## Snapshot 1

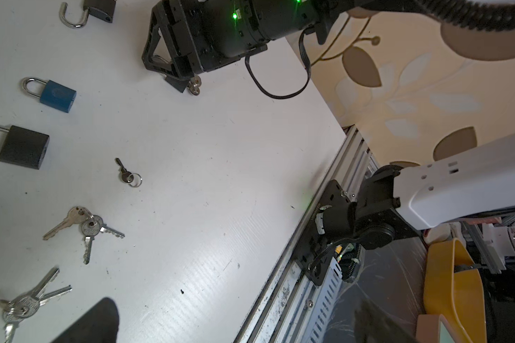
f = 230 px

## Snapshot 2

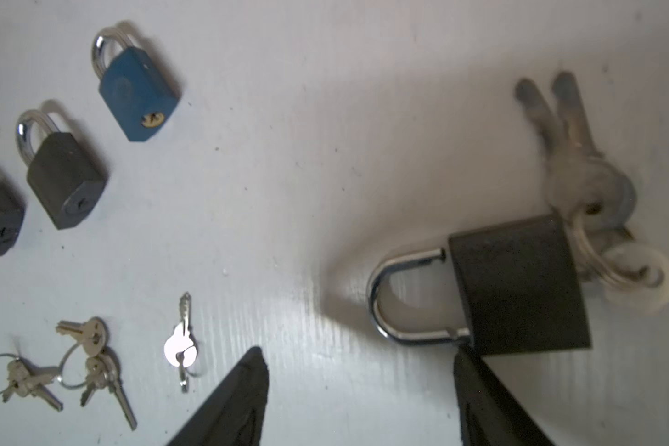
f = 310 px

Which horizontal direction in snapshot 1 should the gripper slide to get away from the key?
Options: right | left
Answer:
right
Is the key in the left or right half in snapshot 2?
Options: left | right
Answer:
right
